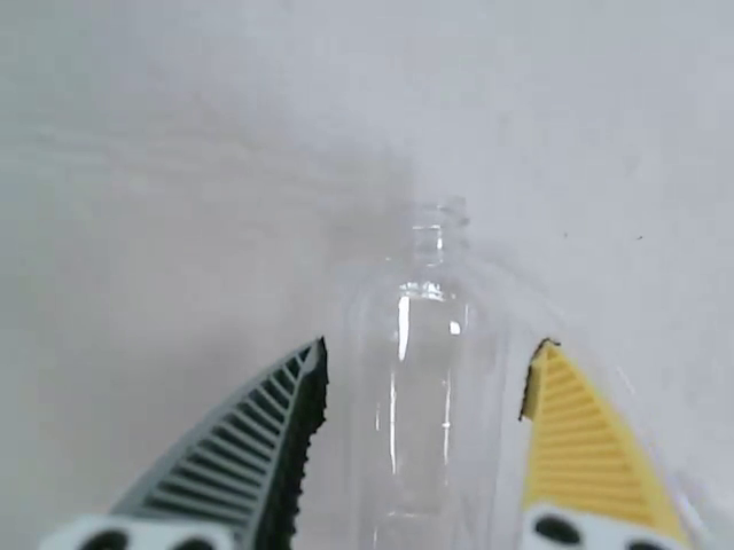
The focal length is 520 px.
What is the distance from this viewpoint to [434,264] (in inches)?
5.81

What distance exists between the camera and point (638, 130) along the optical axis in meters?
0.132

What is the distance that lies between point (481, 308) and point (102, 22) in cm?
13.1

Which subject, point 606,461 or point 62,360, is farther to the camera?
point 62,360

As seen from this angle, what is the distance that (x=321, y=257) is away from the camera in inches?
5.94

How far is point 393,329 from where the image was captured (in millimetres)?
154

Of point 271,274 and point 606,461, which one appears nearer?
point 606,461

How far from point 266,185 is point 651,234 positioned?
0.106m

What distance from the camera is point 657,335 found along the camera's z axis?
0.146m

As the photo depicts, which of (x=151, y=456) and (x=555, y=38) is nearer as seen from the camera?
(x=555, y=38)

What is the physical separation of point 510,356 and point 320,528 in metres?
0.089

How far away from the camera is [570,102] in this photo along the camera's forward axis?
0.132 metres

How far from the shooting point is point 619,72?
5.10 inches

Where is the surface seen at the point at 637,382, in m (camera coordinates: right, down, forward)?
(0.077, 0.031, 0.150)

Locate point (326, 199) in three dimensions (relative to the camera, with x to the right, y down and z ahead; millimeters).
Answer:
(-12, -22, 146)

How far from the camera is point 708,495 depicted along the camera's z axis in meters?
0.157

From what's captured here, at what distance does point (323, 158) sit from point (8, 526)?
7.16 inches
